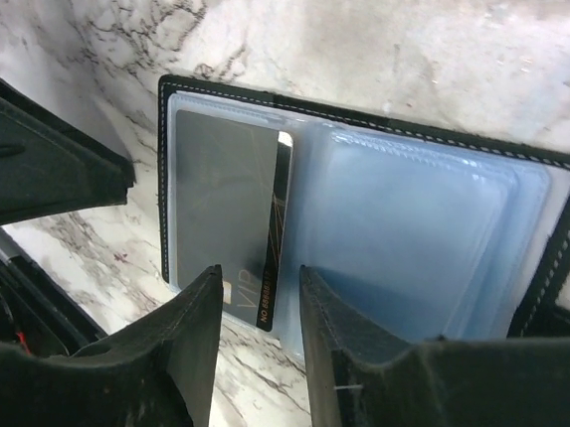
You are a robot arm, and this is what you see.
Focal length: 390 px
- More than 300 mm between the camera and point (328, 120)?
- no
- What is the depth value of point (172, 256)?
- around 186 mm
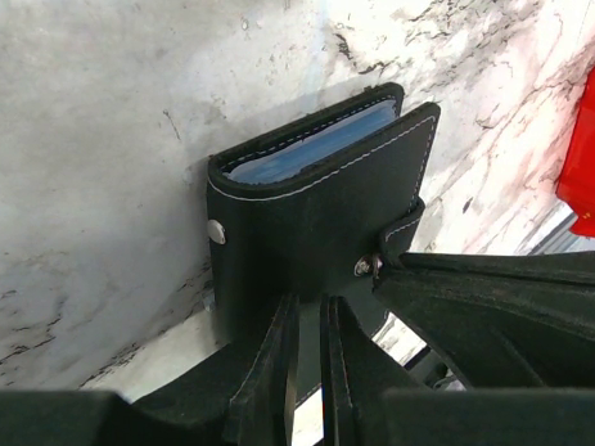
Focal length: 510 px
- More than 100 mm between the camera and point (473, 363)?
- yes
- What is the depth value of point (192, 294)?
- around 140 mm
